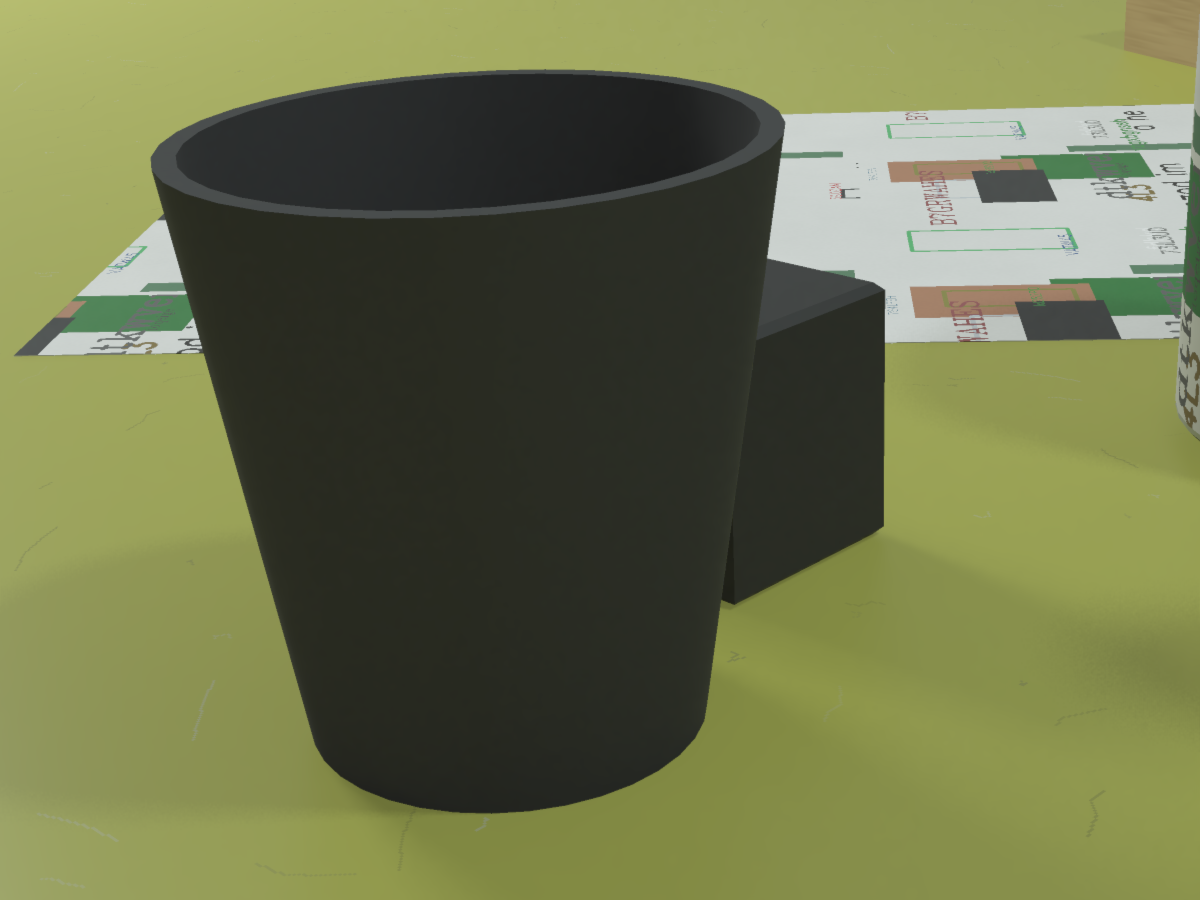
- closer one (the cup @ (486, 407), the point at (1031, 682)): the cup @ (486, 407)
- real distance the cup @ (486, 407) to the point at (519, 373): 0.5 cm
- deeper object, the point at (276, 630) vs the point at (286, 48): the point at (286, 48)
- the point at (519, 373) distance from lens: 22.5 cm
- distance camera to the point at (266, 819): 25.6 cm
